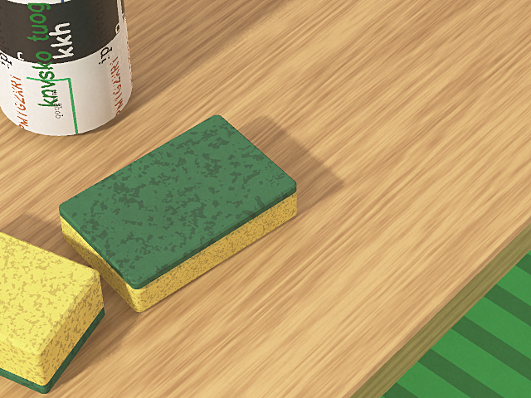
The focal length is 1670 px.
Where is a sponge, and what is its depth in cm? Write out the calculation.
Location: (177, 211)
Edge pixels: (90, 264), (264, 155)
Span in pixels = sqrt((264 - 90)**2 + (264 - 155)**2) = 205 px
Actual span ~ 10.5 cm
Depth = focal length * actual span / span in pixels = 1670 * 10.5 / 205 = 85.5 cm
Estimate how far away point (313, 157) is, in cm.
88.2
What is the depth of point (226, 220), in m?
0.821
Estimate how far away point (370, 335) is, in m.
0.803
